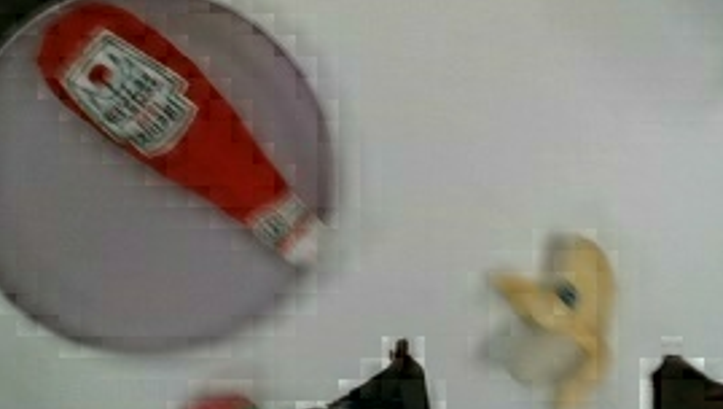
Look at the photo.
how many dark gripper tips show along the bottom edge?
two

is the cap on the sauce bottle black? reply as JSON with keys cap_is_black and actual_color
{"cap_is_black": false, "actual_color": "white"}

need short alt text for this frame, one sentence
Blurry wrist-cam view of a red ketchup bottle lying on a round greyish plate, with a yellow object off to the right on a pale surface.

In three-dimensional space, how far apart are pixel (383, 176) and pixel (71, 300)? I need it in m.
0.232

